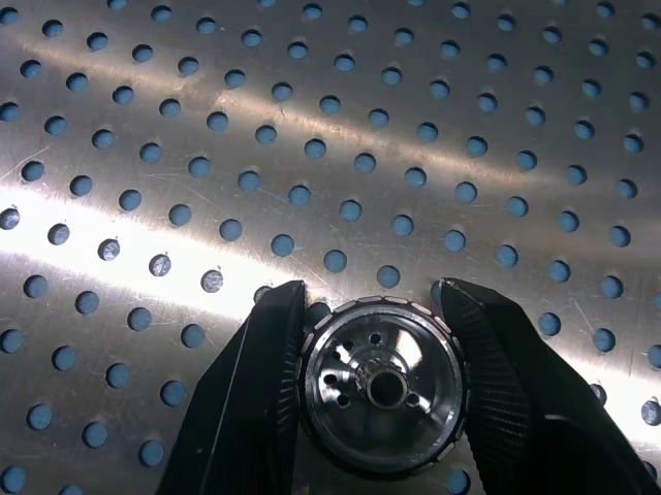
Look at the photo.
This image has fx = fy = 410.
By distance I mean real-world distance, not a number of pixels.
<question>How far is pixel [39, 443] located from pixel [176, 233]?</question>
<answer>0.063 m</answer>
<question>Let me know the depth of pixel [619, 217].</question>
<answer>0.125 m</answer>
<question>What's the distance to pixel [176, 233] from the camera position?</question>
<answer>0.117 m</answer>
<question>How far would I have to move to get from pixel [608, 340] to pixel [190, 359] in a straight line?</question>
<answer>0.117 m</answer>
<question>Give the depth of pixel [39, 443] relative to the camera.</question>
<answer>0.103 m</answer>
